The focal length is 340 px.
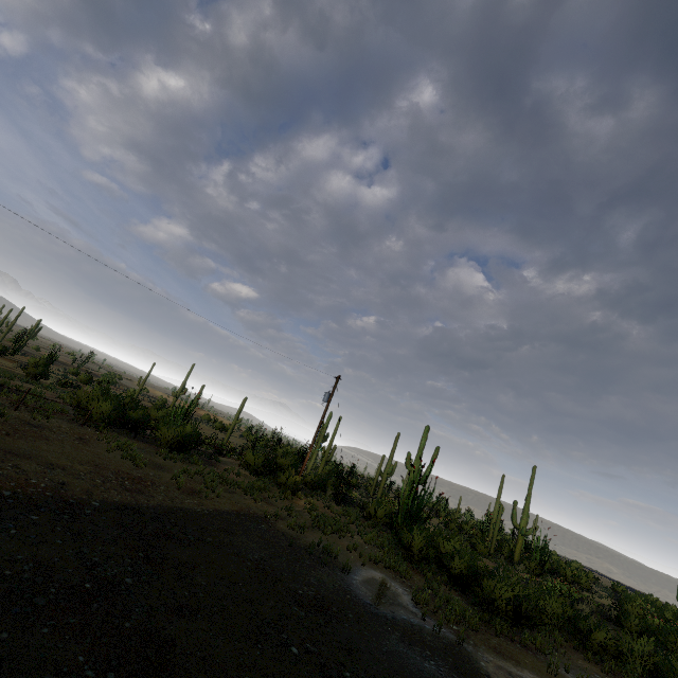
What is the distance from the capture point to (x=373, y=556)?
1414 centimetres

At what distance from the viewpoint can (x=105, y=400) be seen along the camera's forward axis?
655 inches

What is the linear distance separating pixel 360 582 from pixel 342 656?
16.9 ft

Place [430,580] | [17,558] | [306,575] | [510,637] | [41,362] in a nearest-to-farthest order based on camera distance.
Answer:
[17,558], [306,575], [510,637], [430,580], [41,362]

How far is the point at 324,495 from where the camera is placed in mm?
25547

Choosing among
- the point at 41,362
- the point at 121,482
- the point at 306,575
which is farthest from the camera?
the point at 41,362

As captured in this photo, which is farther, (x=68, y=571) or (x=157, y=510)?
(x=157, y=510)

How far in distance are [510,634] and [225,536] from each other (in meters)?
11.0

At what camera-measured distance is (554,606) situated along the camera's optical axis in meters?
14.9

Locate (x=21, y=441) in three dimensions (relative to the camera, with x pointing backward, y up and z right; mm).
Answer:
(-10547, -3181, -9871)

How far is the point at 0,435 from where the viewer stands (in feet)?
33.3

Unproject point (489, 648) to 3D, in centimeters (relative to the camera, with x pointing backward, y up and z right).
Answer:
(-995, -910, 443)

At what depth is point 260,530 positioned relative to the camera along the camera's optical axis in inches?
471

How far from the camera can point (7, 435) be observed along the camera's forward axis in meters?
10.5

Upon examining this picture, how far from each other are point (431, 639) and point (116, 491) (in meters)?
9.50

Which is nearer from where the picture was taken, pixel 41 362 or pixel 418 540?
pixel 418 540

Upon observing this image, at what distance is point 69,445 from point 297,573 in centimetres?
931

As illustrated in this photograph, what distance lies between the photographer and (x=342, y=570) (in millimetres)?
11039

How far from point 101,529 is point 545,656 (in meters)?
14.2

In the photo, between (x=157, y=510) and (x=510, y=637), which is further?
(x=510, y=637)

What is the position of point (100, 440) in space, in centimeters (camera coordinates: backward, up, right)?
(-1432, -427, -1009)

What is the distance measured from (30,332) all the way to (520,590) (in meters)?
91.0

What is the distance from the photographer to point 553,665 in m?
9.94
